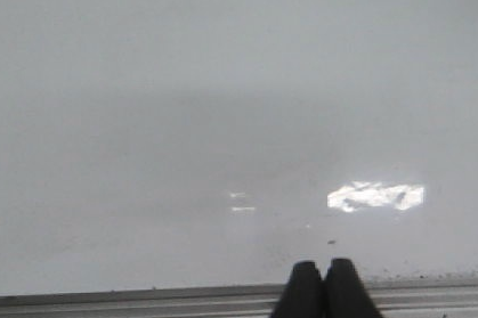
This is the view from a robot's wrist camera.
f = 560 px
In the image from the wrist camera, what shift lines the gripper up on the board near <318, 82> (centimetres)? left: 0, up: 3
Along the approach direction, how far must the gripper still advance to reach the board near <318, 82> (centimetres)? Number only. 8
